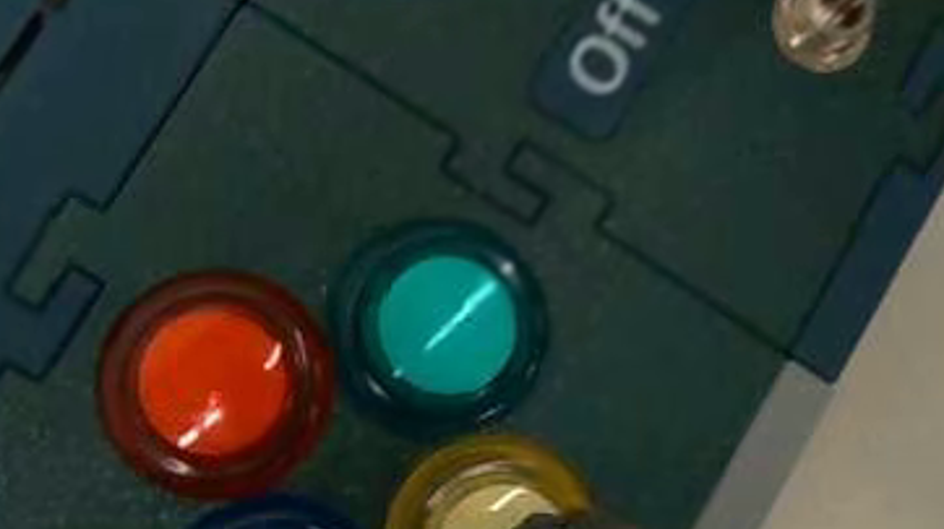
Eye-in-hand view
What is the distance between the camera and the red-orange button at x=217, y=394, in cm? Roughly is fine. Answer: Maybe 16 cm.
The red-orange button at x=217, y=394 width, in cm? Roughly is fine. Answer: Best guess: 3 cm.
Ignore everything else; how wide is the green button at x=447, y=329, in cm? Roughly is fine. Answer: It's about 2 cm across.
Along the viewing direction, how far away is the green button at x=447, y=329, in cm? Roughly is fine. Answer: The green button at x=447, y=329 sits about 16 cm away.
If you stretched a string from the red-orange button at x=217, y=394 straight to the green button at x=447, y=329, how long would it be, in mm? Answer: Somewhere around 33 mm.
